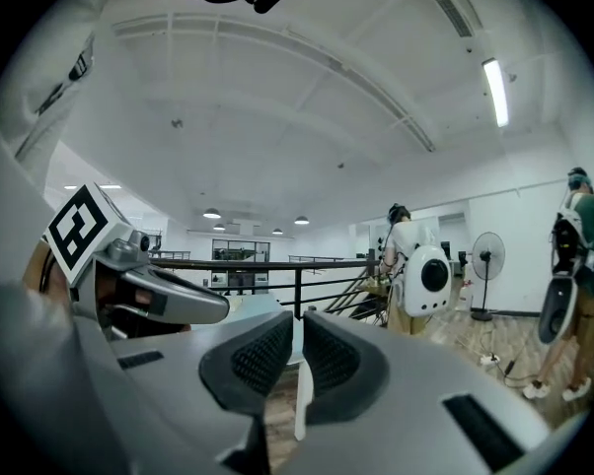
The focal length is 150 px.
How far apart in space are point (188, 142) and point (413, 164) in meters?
5.26

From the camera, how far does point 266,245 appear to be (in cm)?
677.4

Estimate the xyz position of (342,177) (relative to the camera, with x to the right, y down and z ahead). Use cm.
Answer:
(143.5, -187.4, 438.0)

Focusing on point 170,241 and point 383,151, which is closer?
point 383,151

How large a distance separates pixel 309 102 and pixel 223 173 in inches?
126.54

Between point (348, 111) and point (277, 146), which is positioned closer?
point (348, 111)

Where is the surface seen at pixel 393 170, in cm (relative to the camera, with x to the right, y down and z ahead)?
(250.1, -174.1, 330.1)

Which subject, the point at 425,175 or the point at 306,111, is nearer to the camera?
the point at 306,111

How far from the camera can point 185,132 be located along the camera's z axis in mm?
2349

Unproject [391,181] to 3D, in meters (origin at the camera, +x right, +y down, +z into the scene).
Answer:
(2.458, -1.462, 3.386)

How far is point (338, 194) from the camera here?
5.19m

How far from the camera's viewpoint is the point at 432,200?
2.46 metres

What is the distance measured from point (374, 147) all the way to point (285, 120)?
6.830 feet

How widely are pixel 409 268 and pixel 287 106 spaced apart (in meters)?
2.93

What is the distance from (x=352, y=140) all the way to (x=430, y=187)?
1.98m

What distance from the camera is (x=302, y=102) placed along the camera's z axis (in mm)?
2022

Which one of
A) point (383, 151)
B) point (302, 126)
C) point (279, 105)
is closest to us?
point (279, 105)

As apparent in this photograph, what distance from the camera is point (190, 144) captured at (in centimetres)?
271.1

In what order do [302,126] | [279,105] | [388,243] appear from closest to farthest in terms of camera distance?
[388,243] → [279,105] → [302,126]

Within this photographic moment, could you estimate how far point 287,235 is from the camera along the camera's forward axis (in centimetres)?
721.5

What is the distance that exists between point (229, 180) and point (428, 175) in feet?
17.97

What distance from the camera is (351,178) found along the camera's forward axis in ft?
14.56

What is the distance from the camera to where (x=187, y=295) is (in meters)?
0.10
